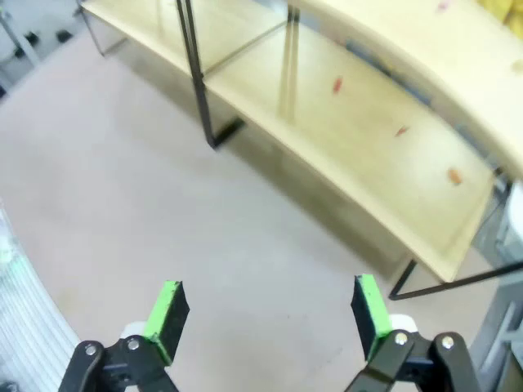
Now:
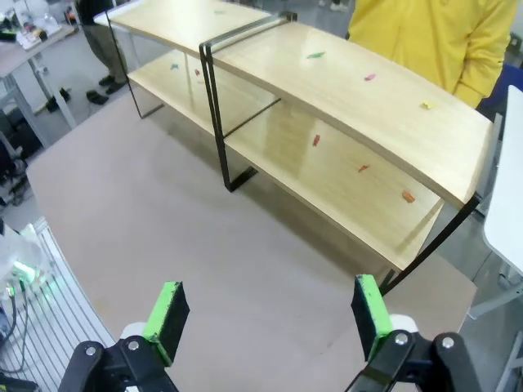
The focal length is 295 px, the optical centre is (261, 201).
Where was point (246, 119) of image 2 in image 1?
[235, 52]
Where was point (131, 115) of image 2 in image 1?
[91, 53]
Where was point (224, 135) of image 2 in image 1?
[203, 73]
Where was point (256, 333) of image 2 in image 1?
[249, 339]
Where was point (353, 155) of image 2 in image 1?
[385, 110]
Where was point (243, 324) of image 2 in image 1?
[232, 328]
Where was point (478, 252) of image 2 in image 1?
hidden
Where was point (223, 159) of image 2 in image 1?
[203, 105]
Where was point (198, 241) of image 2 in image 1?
[172, 216]
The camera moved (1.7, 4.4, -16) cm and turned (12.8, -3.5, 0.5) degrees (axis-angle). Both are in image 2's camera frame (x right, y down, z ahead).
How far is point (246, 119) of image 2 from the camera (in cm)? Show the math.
Match in image 1: (235, 52)
Lens distortion: too large to triangulate
Depth by eye ≈ 58.7 cm
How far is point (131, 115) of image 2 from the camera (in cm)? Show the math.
Match in image 1: (91, 53)
Lens distortion: too large to triangulate
Depth by eye ≈ 85.2 cm
